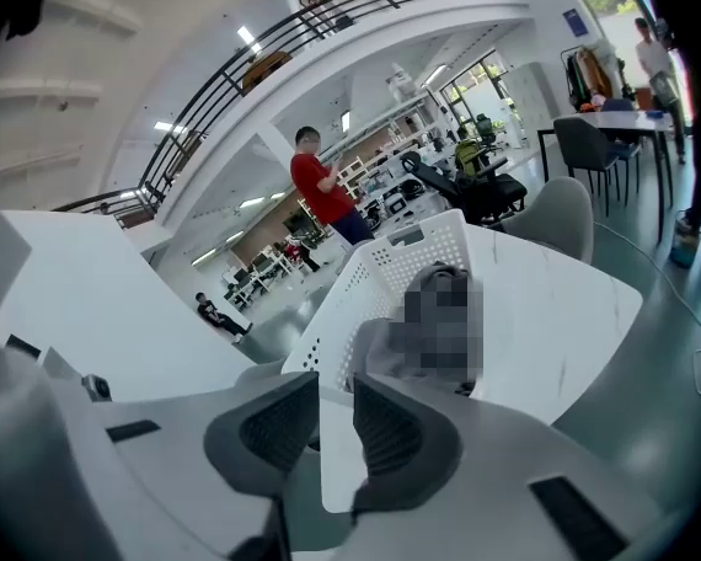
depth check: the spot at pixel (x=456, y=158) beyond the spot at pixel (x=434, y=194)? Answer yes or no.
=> No
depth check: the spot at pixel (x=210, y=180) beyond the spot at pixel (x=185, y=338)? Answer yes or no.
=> Yes
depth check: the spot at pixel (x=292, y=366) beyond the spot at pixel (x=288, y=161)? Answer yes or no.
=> No
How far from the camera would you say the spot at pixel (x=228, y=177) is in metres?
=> The depth of the spot at pixel (x=228, y=177) is 3.15m.
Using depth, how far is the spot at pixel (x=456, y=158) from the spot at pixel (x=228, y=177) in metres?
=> The distance from the spot at pixel (x=456, y=158) to the spot at pixel (x=228, y=177) is 4.08m.
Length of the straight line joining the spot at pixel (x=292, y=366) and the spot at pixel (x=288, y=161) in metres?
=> In the real scene, the spot at pixel (x=292, y=366) and the spot at pixel (x=288, y=161) are separated by 2.75m, point to point.
